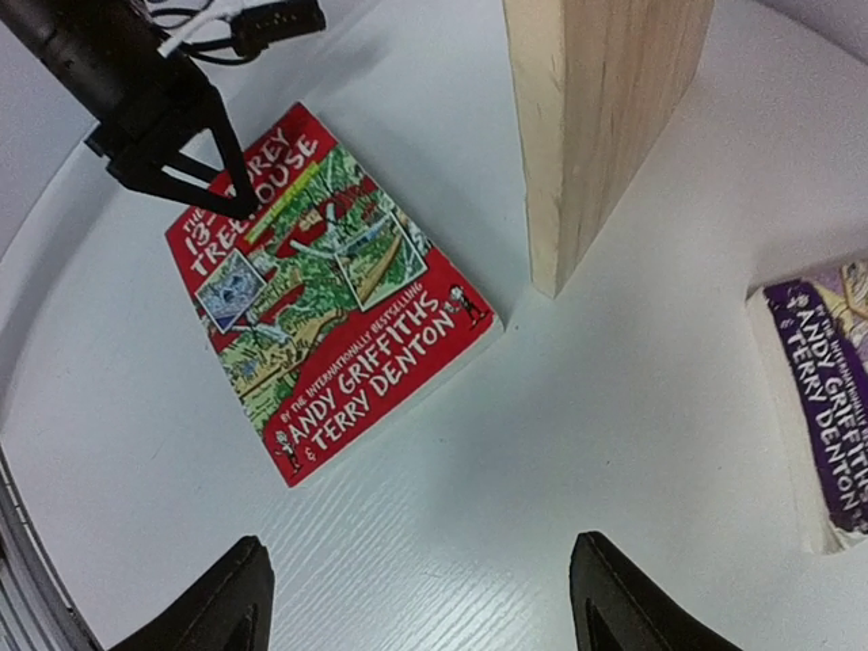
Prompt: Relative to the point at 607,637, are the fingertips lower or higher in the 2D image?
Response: Higher

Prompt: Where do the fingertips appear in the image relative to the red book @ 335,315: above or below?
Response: Below

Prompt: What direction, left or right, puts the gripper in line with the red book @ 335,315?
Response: Left

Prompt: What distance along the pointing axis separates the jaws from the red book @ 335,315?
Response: 14.7 centimeters

